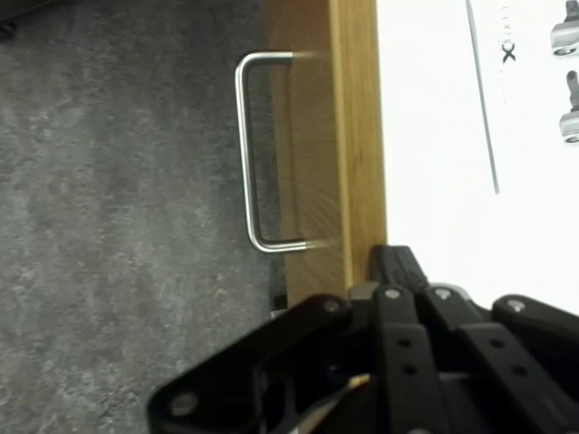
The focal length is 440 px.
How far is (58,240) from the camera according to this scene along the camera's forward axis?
3.081ft

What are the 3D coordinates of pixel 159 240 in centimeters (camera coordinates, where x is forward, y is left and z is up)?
(96.9, 28.0, -5.2)

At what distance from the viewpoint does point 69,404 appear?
98.0cm

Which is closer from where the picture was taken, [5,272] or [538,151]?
[538,151]

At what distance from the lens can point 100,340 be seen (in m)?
0.975

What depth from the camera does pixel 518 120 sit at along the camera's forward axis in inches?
10.78

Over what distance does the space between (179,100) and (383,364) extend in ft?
3.069

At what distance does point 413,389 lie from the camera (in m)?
0.081

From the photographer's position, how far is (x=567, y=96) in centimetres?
27.6

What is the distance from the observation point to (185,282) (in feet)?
3.234

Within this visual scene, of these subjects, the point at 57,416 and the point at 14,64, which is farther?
the point at 57,416

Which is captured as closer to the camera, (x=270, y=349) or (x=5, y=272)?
(x=270, y=349)

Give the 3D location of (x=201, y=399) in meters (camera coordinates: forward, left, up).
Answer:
(0.088, 0.017, -0.036)

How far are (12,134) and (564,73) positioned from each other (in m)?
0.961

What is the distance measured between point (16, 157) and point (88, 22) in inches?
12.03

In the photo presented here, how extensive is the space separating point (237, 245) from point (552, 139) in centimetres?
77.8

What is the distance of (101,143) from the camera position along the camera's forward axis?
36.67 inches
